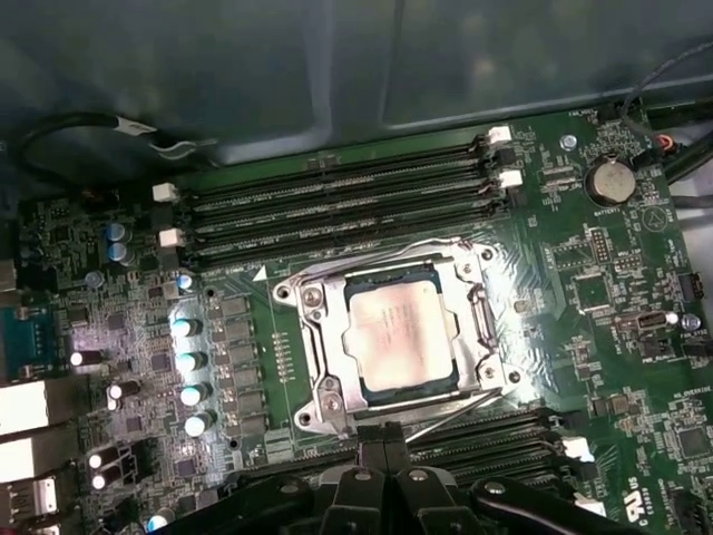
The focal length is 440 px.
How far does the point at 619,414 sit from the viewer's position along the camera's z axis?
19.7 cm

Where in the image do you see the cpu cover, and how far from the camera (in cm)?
(316, 347), 19.1 cm

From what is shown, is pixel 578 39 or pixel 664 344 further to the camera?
pixel 664 344

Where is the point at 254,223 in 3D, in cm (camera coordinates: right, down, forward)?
(-4.5, -2.2, 20.0)

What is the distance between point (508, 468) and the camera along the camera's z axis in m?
0.187

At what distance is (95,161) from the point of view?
0.178 metres

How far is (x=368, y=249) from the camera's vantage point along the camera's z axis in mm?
201

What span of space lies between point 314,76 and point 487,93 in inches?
3.08

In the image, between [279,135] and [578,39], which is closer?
[578,39]

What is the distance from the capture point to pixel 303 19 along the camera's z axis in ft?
0.410

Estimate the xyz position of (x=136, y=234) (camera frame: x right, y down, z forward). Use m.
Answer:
(-0.099, -0.017, 0.200)

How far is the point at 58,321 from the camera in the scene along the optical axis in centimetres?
19.3

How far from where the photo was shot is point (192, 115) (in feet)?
0.542

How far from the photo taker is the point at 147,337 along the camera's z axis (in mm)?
194

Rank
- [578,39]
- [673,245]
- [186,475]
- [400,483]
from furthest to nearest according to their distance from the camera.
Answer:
1. [673,245]
2. [186,475]
3. [578,39]
4. [400,483]

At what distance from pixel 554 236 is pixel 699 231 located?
0.086m

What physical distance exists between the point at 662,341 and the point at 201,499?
0.695 ft

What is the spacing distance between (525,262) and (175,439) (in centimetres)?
17.4
